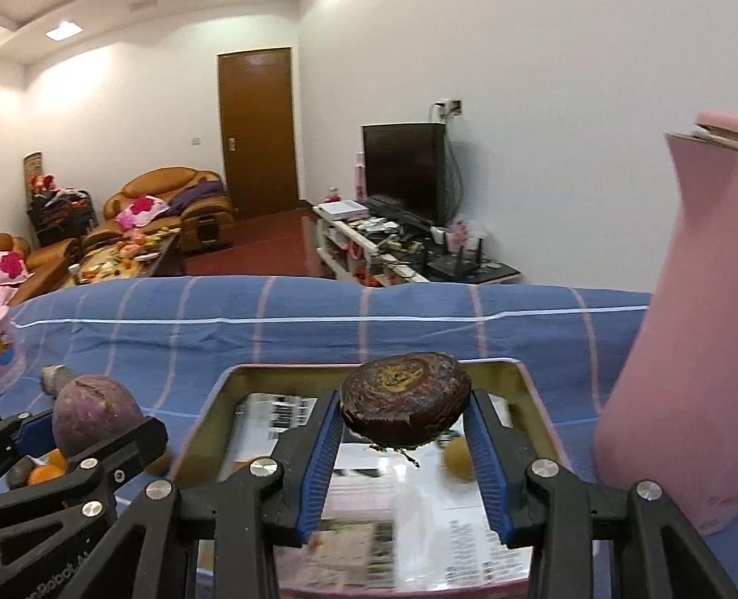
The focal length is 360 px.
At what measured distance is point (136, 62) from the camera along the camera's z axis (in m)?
2.83

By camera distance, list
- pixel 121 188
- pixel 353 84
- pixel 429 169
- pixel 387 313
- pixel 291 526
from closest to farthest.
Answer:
pixel 291 526
pixel 387 313
pixel 429 169
pixel 353 84
pixel 121 188

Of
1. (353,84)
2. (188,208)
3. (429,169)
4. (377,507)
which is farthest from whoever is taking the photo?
(188,208)

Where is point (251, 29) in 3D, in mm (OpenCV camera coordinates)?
(-1469, -3190, 3246)

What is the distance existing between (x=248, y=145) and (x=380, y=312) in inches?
167.84

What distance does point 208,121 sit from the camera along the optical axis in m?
3.53

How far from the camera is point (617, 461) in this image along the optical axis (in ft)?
0.53

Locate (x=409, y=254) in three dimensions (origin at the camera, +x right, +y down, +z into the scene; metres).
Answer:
(0.158, -0.180, 1.432)

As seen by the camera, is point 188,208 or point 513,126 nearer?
point 513,126

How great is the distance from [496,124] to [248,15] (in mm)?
3859

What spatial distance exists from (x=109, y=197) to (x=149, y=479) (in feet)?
14.54

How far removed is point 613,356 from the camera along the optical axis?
0.779 feet

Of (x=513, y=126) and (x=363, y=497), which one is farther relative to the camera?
(x=513, y=126)

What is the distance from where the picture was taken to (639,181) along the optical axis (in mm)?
744

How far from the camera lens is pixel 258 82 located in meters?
3.58

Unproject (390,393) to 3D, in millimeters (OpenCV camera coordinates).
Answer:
(6, 28, 106)

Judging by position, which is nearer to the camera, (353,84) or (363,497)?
(363,497)

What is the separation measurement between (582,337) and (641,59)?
940mm

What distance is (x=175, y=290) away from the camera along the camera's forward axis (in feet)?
1.08

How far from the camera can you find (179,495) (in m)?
0.07

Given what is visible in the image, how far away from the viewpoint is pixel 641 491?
0.06 metres

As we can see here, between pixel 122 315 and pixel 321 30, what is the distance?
11.685 feet

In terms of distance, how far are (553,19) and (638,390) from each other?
48.97 inches
